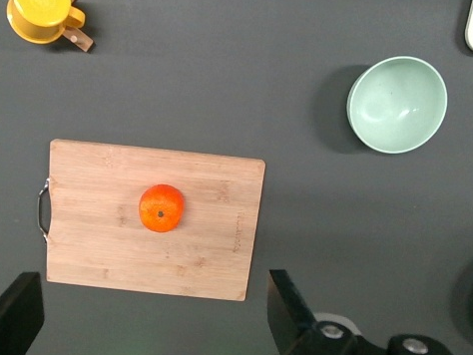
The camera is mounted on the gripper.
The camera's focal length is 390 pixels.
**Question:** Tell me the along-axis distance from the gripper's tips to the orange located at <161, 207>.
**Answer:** That'd be 0.383 m.

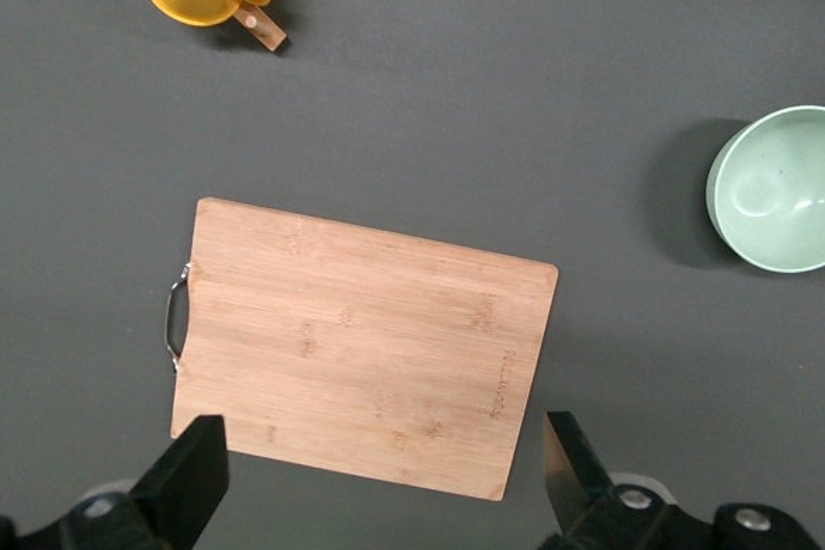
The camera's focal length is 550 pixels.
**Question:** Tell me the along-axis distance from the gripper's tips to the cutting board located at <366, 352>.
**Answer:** That'd be 0.345 m.

